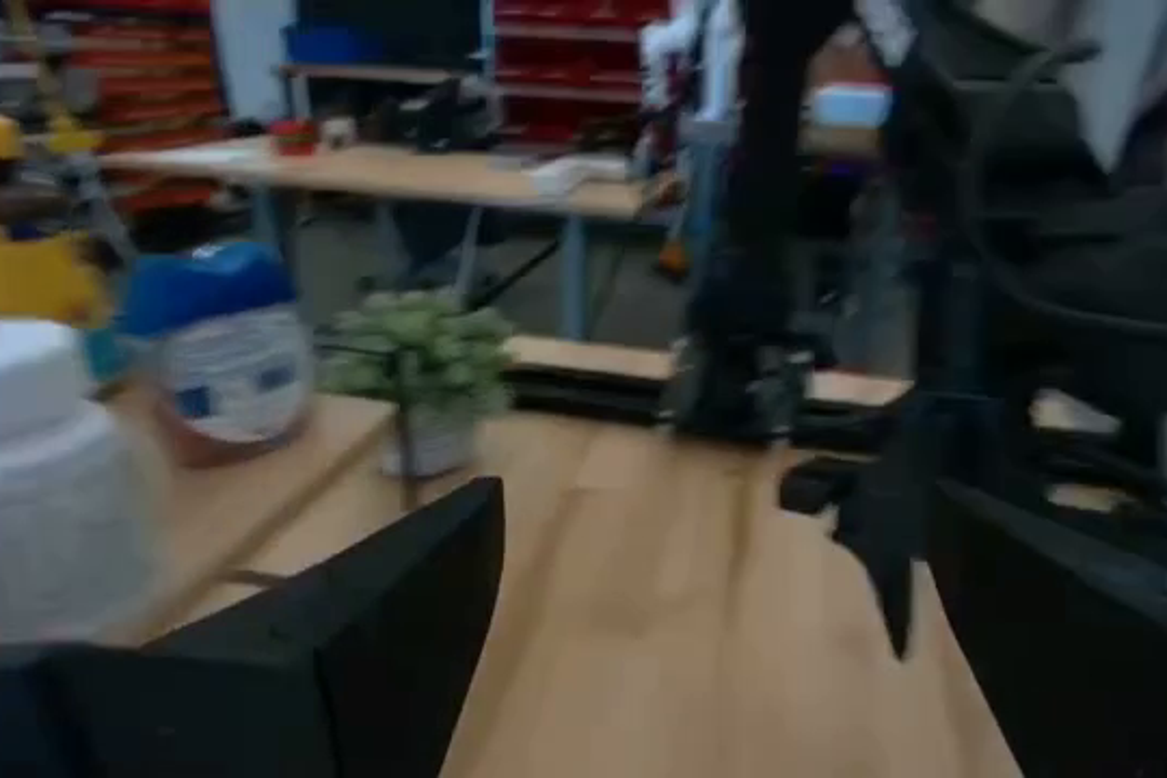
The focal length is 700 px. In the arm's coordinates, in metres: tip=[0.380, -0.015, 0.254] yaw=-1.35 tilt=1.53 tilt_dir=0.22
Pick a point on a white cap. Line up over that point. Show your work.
White cap: pixel (27, 370)
Spot straight below the gripper: below the image
Offset right in the image ≈ -0.187 m
Offset up in the image ≈ 0.085 m
Image right, in the arm's axes = (cos(yaw), sin(yaw)) = (cos(-1.35), sin(-1.35)) = (0.219, -0.976)
Image up, in the arm's axes = (-sin(yaw), cos(yaw)) = (0.976, 0.219)
Move = offset right × image right + offset up × image up = -0.187 × (0.219, -0.976) + 0.085 × (0.976, 0.219) = (0.042, 0.201) m
New position = tip + move = (0.380, -0.015) + (0.042, 0.201) = (0.422, 0.186) m
Distance to move = √(0.042² + 0.201²) = 0.205 m
Lined up already (within 0.02 m)? 0.205 ≥ 0.02, so no
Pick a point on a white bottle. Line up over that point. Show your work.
White bottle: pixel (61, 550)
Spot straight below the gripper: below the image
Offset right in the image ≈ -0.186 m
Offset up in the image ≈ 0.079 m
Image right, in the arm's axes = (cos(yaw), sin(yaw)) = (cos(-1.35), sin(-1.35)) = (0.219, -0.976)
Image up, in the arm's axes = (-sin(yaw), cos(yaw)) = (0.976, 0.219)
Move = offset right × image right + offset up × image up = -0.186 × (0.219, -0.976) + 0.079 × (0.976, 0.219) = (0.036, 0.199) m
New position = tip + move = (0.380, -0.015) + (0.036, 0.199) = (0.416, 0.184) m
Distance to move = √(0.036² + 0.199²) = 0.202 m
Lined up already (within 0.02 m)? 0.202 ≥ 0.02, so no
